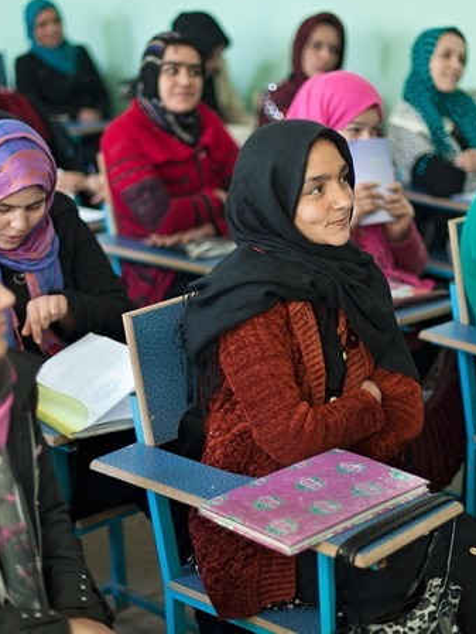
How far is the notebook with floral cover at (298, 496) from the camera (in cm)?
177.1
